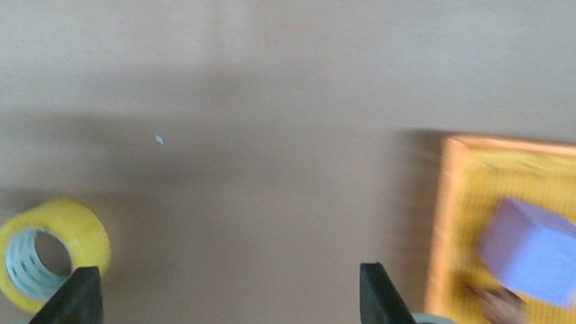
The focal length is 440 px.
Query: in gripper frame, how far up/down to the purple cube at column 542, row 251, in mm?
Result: It's 79 millimeters down in the gripper's frame.
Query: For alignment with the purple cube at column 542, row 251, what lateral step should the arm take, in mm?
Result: Looks like 245 millimeters right.
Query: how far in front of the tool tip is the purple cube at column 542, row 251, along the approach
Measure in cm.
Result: Roughly 18.7 centimeters.
